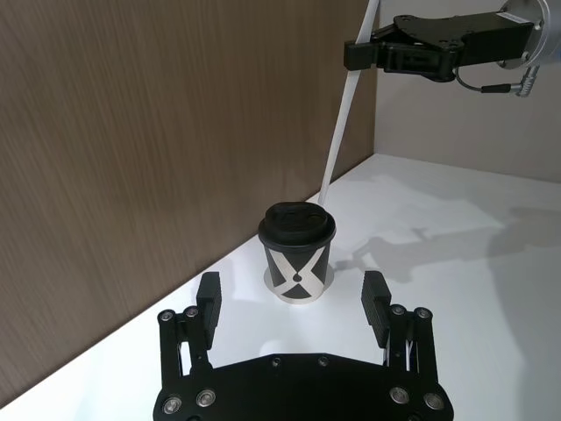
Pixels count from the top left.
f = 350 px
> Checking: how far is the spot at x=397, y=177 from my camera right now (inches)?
29.5 inches
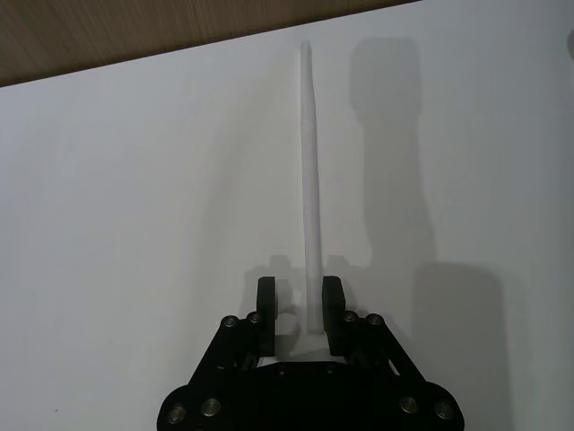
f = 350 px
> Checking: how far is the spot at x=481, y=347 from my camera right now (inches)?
6.5 inches
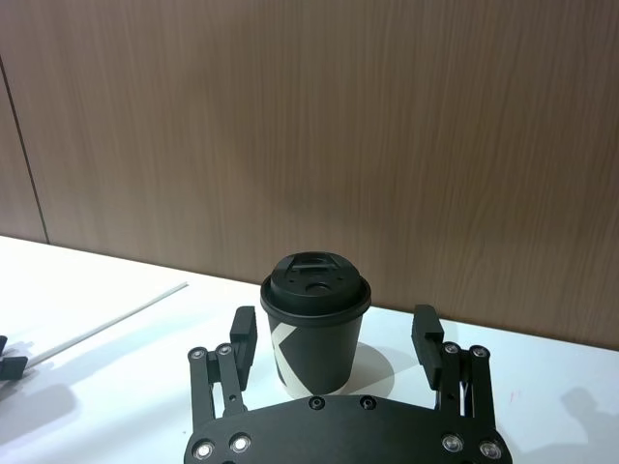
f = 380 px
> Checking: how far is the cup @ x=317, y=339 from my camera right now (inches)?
11.0 inches
